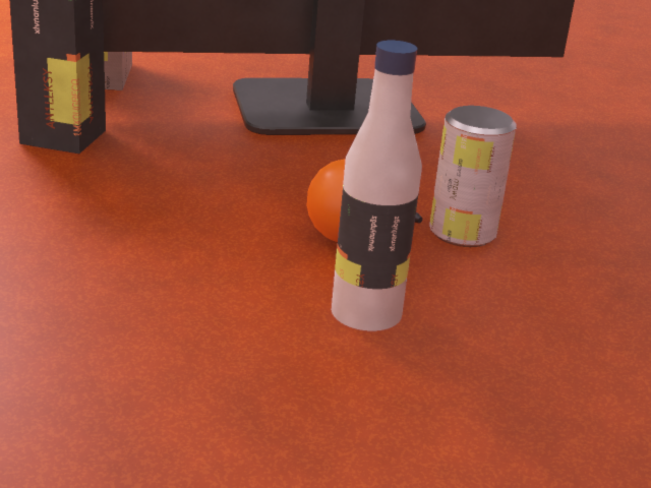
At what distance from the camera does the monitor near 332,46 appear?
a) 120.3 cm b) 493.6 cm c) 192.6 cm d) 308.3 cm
a
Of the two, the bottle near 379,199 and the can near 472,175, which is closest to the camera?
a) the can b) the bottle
b
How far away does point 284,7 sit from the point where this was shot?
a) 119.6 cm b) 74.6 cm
a
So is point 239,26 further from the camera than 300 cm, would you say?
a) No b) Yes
a
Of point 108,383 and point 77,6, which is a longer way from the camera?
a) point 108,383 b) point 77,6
b
